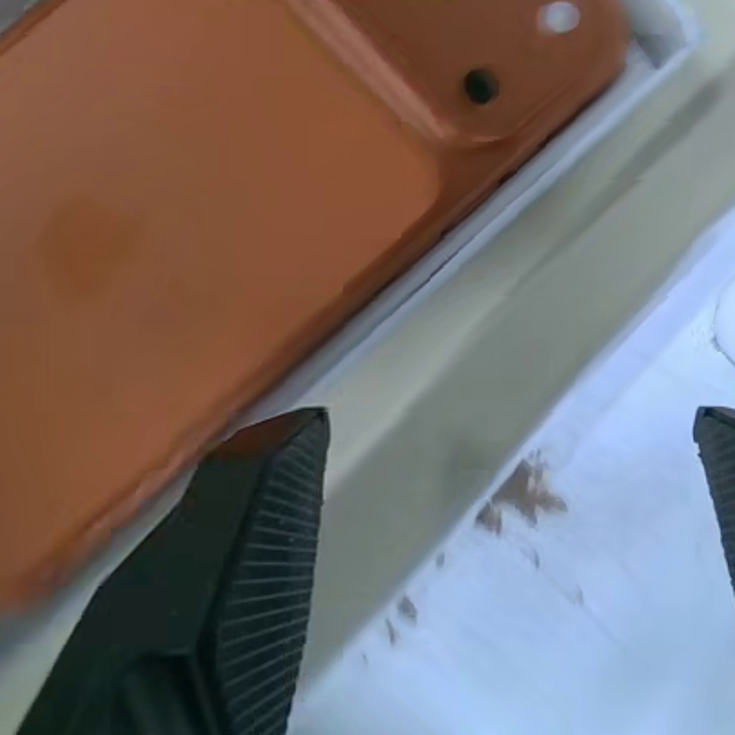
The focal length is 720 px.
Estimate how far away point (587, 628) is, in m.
0.152
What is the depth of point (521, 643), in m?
0.151
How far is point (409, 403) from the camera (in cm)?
15.2
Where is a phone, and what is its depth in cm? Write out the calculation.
Location: (389, 73)
Endpoints: (21, 17), (319, 344)
Size in the image = sqrt((319 - 21)**2 + (344 - 17)**2) = 442 px
Real size ~ 8.0 cm
Depth = focal length * real size / size in the image = 720 * 8.0 / 442 = 13.0 cm
